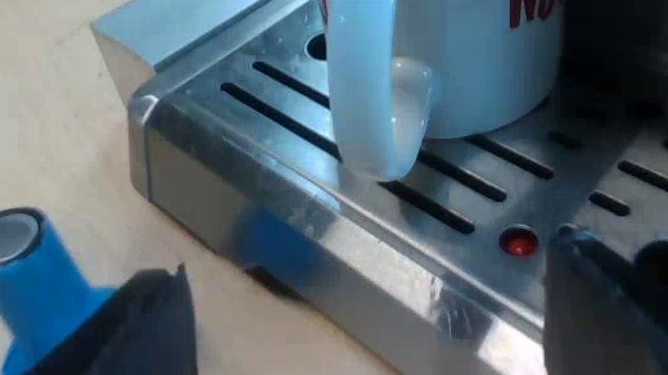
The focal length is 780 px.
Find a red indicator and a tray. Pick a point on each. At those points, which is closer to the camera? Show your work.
Red indicator: at (519, 243), depth ~ 21.9 cm
Tray: at (257, 183), depth ~ 25.3 cm
Depths: 21.9 < 25.3
Answer: red indicator
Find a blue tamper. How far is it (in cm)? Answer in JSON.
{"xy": [26, 285], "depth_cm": 22.5}
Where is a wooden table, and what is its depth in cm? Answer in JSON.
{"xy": [26, 105], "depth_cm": 39.1}
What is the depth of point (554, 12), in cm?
24.1
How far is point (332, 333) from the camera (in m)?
0.270
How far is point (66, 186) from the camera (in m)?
0.343
